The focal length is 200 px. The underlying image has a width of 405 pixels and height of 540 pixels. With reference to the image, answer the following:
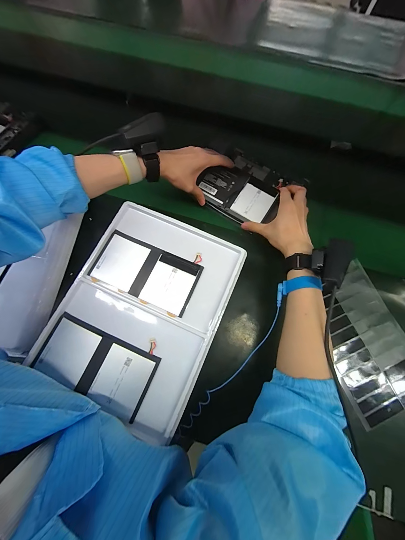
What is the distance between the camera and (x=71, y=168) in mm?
284

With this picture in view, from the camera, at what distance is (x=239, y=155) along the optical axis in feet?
1.560

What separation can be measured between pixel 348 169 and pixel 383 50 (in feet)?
2.062

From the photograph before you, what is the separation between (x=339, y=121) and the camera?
69.8 cm

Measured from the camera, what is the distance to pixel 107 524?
0.475ft

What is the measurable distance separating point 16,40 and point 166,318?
1096 mm

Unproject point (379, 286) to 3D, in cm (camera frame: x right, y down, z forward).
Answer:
(35.5, 3.3, 40.3)

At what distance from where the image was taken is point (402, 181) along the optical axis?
516 millimetres

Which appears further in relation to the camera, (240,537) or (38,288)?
(38,288)

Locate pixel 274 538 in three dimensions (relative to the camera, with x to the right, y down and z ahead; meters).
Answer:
(0.056, 0.210, 0.158)

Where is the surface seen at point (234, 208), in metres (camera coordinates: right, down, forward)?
(0.070, -0.135, 0.443)

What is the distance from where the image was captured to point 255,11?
2.817 feet

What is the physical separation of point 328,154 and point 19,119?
778mm

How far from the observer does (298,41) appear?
0.685m

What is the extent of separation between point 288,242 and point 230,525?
33.2 cm

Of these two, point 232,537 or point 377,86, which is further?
point 377,86

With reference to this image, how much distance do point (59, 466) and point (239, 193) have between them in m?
0.477

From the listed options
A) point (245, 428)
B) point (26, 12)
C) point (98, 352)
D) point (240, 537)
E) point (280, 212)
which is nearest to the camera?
point (240, 537)

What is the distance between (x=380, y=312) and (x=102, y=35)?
1.187 meters

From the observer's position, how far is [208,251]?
0.352 m

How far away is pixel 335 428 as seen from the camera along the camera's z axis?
209 millimetres

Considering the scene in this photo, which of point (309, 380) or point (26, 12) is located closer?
point (309, 380)

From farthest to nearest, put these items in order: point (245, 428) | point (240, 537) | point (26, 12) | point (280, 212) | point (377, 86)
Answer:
point (26, 12) → point (377, 86) → point (280, 212) → point (245, 428) → point (240, 537)
